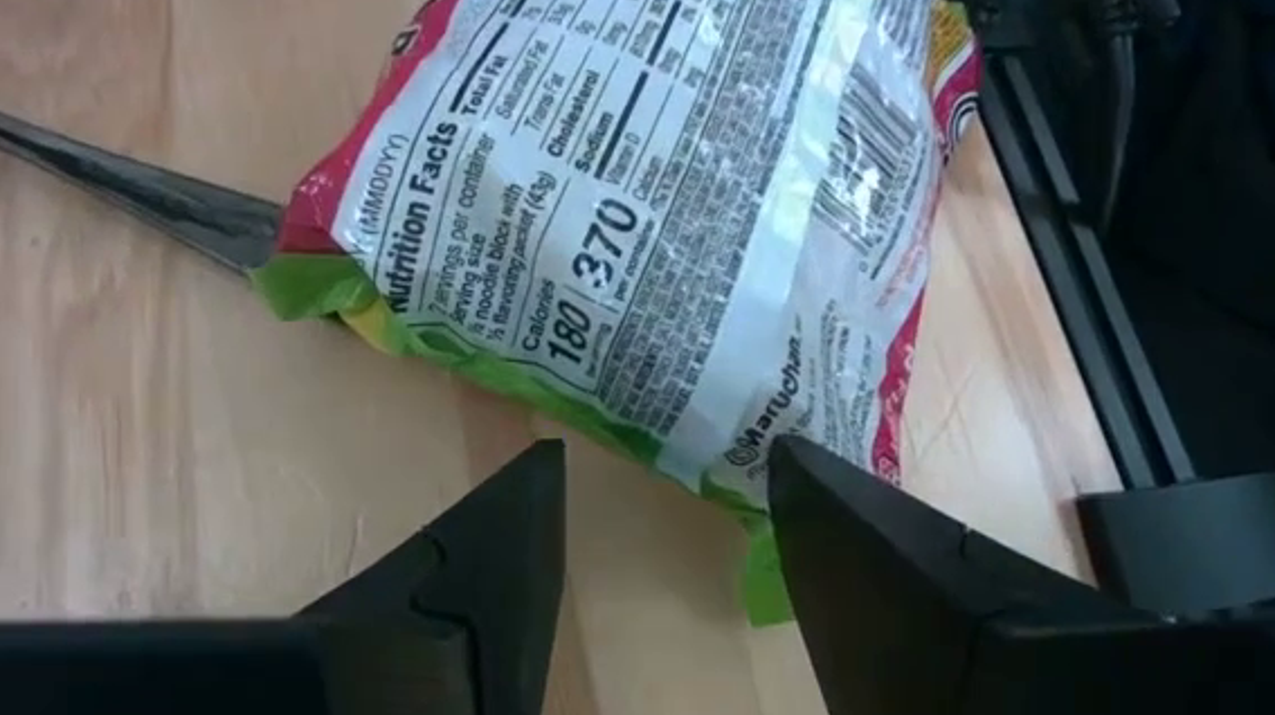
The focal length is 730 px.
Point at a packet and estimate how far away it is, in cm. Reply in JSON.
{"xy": [610, 219], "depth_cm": 10.0}
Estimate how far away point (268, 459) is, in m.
0.121
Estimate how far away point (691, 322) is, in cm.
10.0
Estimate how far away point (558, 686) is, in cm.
12.1
